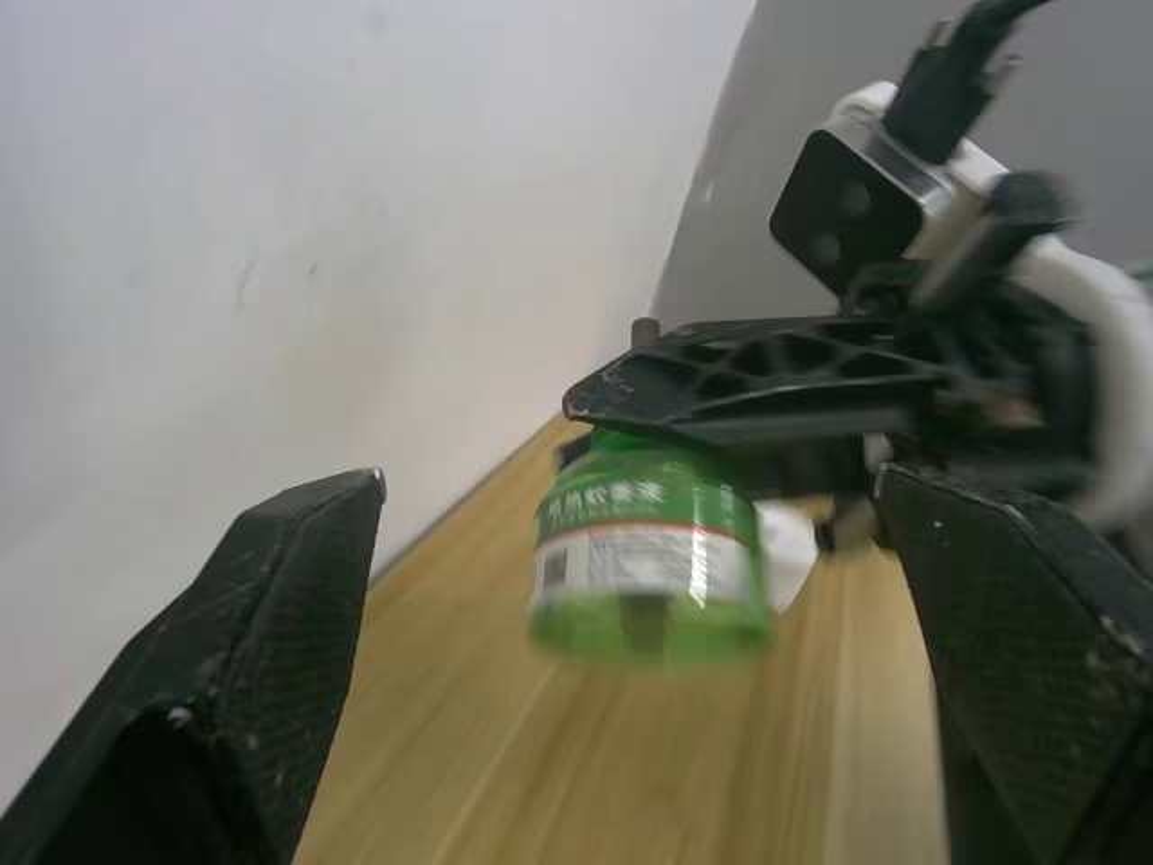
The real-world width of the green bottle is close to thirty-eight millimetres.
